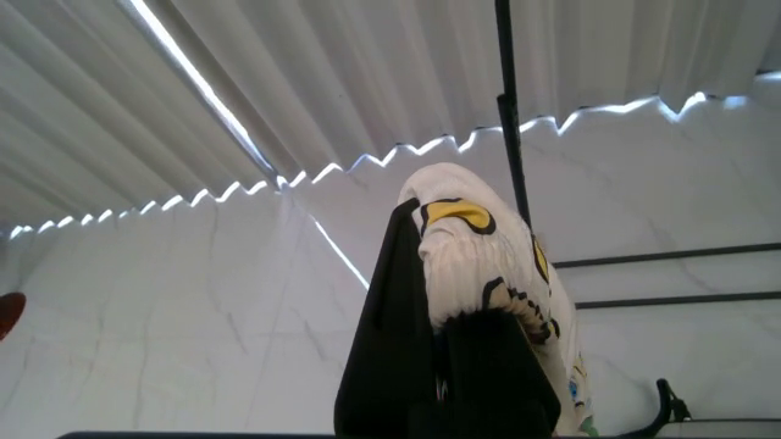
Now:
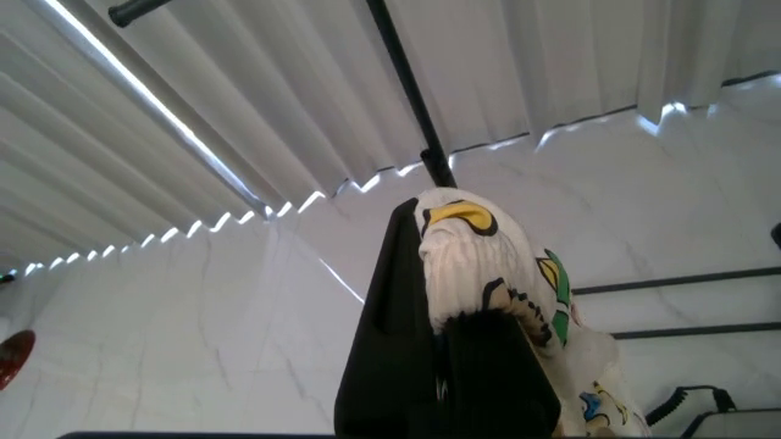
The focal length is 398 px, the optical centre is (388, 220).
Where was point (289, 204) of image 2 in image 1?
[304, 174]
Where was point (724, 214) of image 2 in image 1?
[742, 194]
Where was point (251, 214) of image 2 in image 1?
[263, 183]
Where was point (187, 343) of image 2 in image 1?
[196, 307]
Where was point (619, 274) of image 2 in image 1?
[641, 247]
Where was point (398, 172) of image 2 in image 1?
[419, 147]
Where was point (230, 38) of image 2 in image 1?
out of view
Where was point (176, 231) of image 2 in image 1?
[180, 198]
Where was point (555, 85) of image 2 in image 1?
[583, 67]
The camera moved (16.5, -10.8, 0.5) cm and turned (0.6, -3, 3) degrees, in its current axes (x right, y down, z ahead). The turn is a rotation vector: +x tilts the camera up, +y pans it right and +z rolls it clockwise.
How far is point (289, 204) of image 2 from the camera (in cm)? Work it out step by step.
In image 1: (304, 174)
Lens distortion: small
With the camera's turn undone = (304, 174) rotated by (-0.6, 3, -3) degrees = (323, 183)
Parallax in x = 323 - 289 = 34 px
Pixels from centre = 323 - 388 = -65 px
Depth = (focal length × move right - pixels from centre × move ahead) / parallax = (398 × 16.5 - (-65) × 0.5) / 34 = (6567 - (-32.5)) / 34 = 6599.5 / 34 = 194.1 cm
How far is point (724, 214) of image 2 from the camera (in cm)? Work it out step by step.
In image 1: (742, 194)
Lens distortion: small
With the camera's turn undone = (742, 194) rotated by (-0.6, 3, -3) degrees = (779, 177)
Parallax in x = 779 - 724 = 55 px
Pixels from centre = 779 - 388 = 391 px
Depth = (focal length × move right - pixels from centre × move ahead) / parallax = (398 × 16.5 - 391 × 0.5) / 55 = (6567 - 195.5) / 55 = 6371.5 / 55 = 115.8 cm
